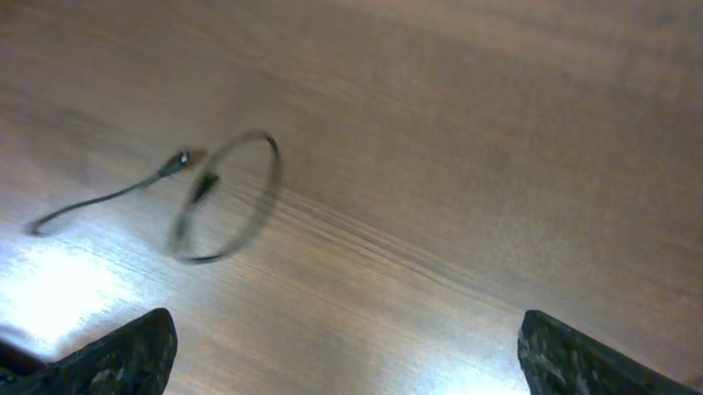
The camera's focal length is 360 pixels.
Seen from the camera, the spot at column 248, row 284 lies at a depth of 17.5 inches.
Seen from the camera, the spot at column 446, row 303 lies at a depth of 15.9 inches.
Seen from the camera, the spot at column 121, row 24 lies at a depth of 19.0 inches.
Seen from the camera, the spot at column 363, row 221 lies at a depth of 16.6 inches.
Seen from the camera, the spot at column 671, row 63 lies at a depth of 14.6 inches.
